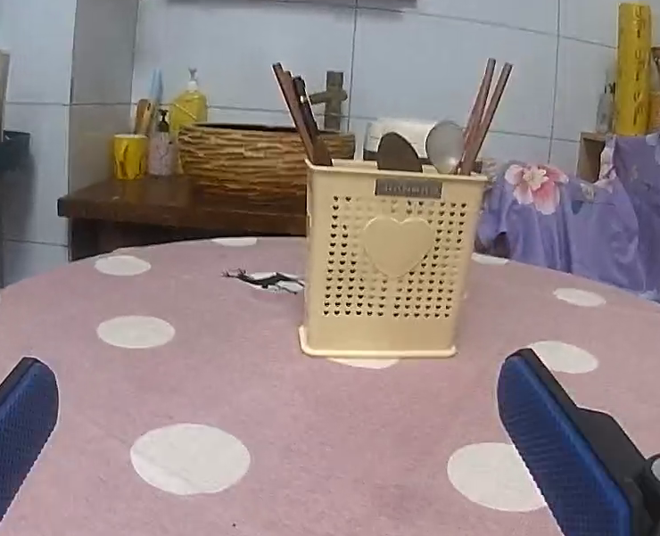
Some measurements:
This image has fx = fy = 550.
Q1. Identify the one closer to the camera: the spot at pixel 575,419 or the spot at pixel 83,341. Answer in JSON.
A1. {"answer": "spot at pixel 575,419"}

Q2. If I drew a straight line from the spot at pixel 262,506 to the spot at pixel 517,2, how long would it be? Report lengths in inches. Roughly is fine. Answer in JSON.
A2. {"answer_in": 59}

Q3. The spot at pixel 447,408 — depth? Report lengths in inches. Roughly is fine. Answer in JSON.
A3. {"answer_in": 15}

Q4. i need the depth for the spot at pixel 517,2
Report lengths in inches. Roughly is fine. Answer in JSON.
A4. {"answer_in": 53}

Q5. Is the spot at pixel 262,506 or the spot at pixel 237,246 the nearer one? Answer in JSON.
A5. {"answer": "spot at pixel 262,506"}

Q6. What's the depth to the spot at pixel 39,515? Report lengths in inches. Roughly is fine. Answer in JSON.
A6. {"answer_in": 9}

